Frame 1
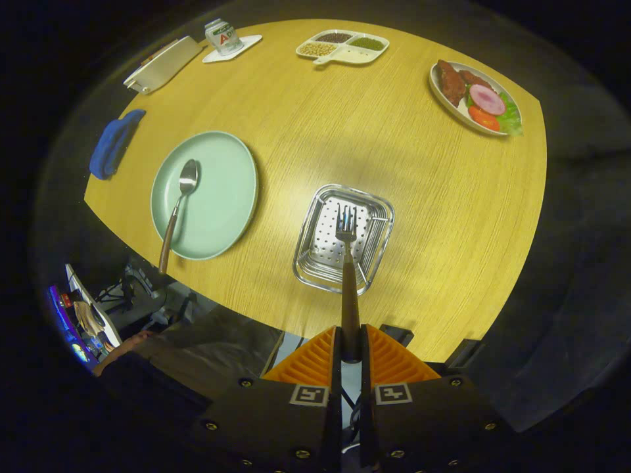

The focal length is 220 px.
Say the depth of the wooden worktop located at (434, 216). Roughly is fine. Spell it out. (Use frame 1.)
twenty-six centimetres
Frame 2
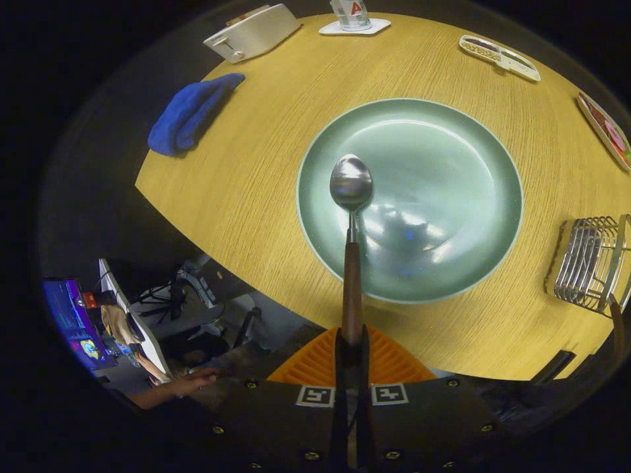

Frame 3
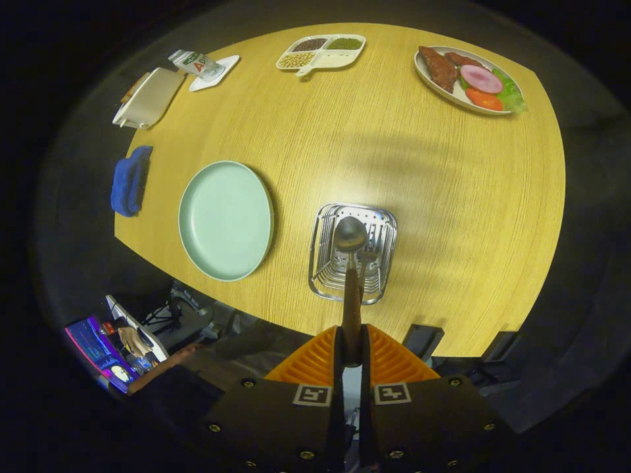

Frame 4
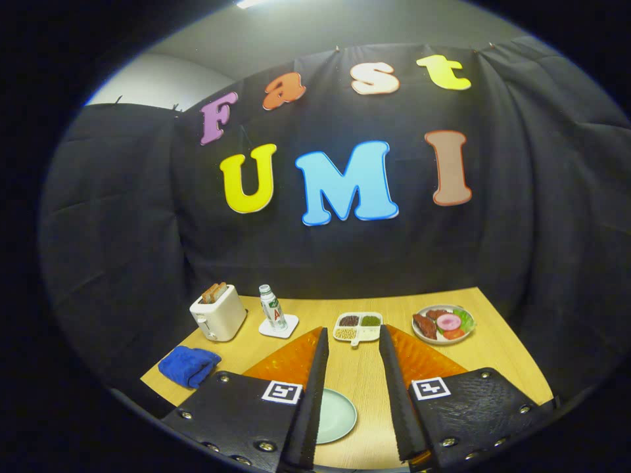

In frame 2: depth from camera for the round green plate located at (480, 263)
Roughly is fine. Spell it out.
fifteen centimetres
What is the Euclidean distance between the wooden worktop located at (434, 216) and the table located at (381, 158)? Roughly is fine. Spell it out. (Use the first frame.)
twelve centimetres
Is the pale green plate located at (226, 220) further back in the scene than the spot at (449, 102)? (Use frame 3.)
yes
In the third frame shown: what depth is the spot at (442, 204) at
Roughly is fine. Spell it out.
twenty-five centimetres
